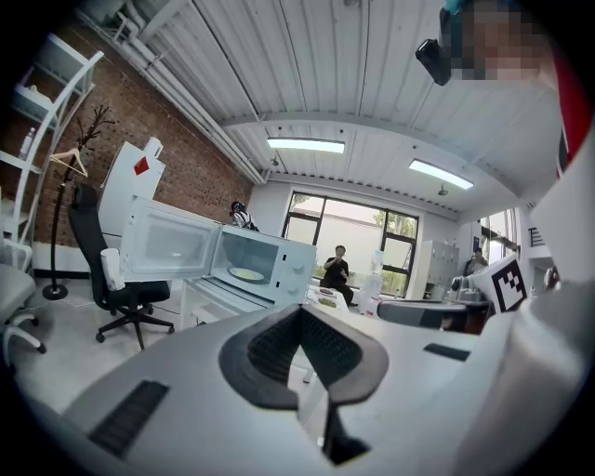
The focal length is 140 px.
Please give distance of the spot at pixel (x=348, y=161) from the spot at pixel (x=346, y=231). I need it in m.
1.46
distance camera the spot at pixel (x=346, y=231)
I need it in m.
3.02
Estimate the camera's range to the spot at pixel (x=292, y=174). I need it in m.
3.15
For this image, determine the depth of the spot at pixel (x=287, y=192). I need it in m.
3.22
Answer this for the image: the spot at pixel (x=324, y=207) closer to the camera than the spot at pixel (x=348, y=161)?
no
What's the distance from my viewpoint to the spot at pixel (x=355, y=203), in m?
3.06
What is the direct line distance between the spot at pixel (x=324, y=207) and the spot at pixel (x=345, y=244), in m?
0.94
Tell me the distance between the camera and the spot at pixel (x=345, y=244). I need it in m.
2.99
